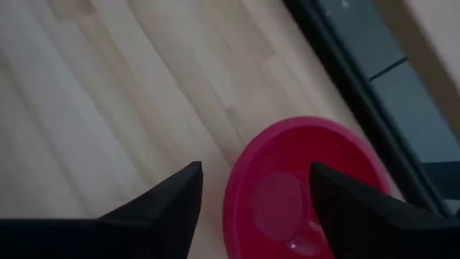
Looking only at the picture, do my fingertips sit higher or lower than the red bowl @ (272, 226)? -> Higher
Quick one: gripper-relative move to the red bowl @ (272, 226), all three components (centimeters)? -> Right by 2.0 centimetres, down by 7.5 centimetres, forward by 4.3 centimetres
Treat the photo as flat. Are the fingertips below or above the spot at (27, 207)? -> Above
